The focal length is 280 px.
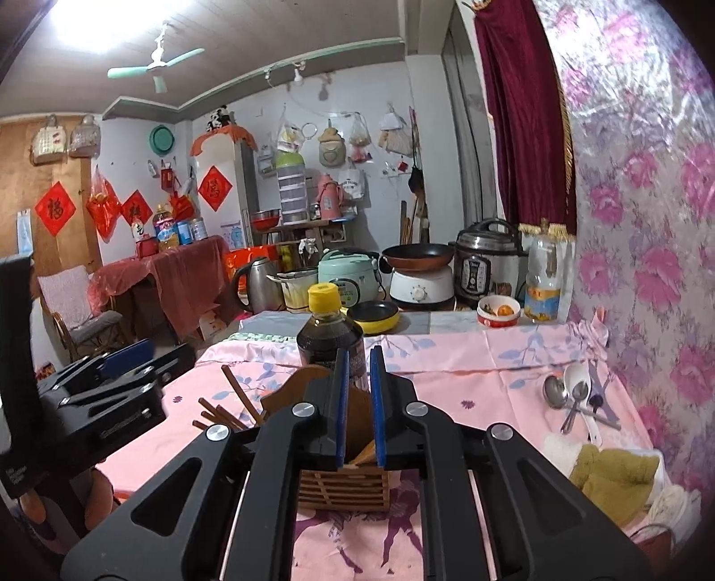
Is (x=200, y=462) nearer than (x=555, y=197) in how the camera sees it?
Yes

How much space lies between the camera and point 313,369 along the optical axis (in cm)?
26.6

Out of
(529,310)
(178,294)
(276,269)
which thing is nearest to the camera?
(529,310)

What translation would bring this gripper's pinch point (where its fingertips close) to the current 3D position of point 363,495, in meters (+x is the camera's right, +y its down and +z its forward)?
(0.005, 0.197, 0.112)

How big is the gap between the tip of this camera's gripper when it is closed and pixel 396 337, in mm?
529

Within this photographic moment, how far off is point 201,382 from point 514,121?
4.149 feet

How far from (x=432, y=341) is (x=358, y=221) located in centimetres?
198.2

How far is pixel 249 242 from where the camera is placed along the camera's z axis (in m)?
2.380

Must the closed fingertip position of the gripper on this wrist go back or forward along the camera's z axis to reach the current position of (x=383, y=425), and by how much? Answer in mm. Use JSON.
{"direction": "back", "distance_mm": 56}

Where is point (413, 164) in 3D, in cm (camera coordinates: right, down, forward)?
(48.0, -105.7, 220.1)

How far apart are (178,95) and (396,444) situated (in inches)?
119.14

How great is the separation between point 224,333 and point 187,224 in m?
0.912

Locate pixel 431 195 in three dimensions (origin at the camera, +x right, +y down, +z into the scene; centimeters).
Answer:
(60.1, -74.4, 211.2)

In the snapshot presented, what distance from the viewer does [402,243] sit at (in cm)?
240.3

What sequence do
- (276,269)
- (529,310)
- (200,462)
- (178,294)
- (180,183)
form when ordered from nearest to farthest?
(200,462)
(529,310)
(276,269)
(178,294)
(180,183)

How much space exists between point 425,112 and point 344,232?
1.226 meters

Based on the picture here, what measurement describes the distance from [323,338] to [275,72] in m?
2.540

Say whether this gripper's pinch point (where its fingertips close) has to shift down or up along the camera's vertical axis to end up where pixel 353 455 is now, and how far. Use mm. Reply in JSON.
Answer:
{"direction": "down", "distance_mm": 155}

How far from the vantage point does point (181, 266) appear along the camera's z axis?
62.61 inches

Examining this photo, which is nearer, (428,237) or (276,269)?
(276,269)

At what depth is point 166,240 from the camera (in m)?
1.521

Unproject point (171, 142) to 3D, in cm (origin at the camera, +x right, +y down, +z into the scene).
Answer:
(-212.7, -163.2, 228.1)

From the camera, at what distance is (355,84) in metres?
2.033

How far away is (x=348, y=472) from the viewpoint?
0.749ft

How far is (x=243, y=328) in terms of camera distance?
84.3cm

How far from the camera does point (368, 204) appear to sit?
2.396 metres

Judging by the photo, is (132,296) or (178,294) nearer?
(178,294)
